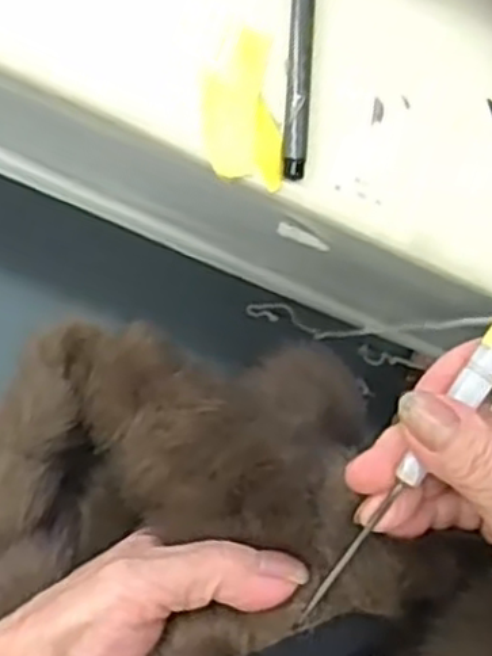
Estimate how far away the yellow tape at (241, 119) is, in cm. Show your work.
Edges: (254, 29), (270, 192)
Physical span ~ 7.0 cm
Span in the image = sqrt((270 - 254)**2 + (192 - 29)**2) = 164 px
Focal length ~ 940 px
Depth = focal length * physical span / span in the image = 940 * 7.0 / 164 = 40.1 cm
